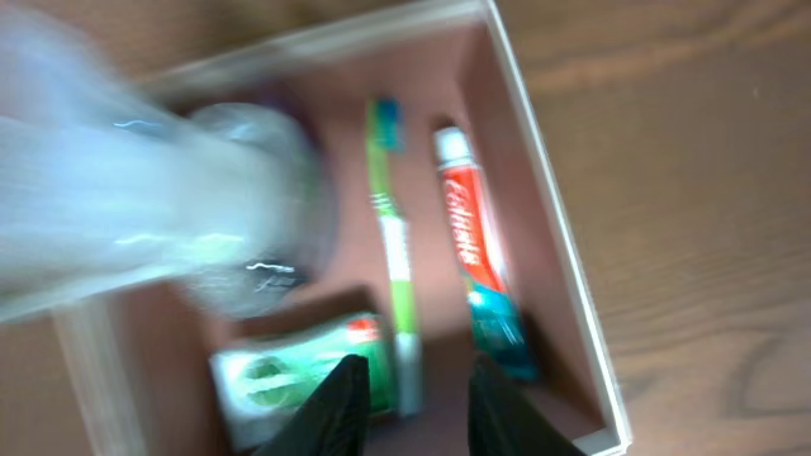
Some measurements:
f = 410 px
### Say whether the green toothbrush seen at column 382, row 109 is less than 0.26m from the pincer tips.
yes

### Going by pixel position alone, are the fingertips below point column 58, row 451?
no

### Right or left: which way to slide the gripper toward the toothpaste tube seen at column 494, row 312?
right

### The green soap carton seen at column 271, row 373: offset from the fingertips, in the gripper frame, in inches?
left: 2.9in; down: 3.8in; forward: 3.7in

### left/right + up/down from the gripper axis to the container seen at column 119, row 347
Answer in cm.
left: 11.5cm; down: 4.3cm

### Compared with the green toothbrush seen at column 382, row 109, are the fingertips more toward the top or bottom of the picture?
bottom

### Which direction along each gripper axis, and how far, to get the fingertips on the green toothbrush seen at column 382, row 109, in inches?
left: 0.7in; up: 1.0in; forward: 7.6in

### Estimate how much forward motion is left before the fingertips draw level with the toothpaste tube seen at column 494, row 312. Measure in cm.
approximately 13.1cm

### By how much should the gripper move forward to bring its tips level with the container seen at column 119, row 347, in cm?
approximately 5.5cm

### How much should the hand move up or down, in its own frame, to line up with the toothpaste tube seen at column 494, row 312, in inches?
down: 3.3in

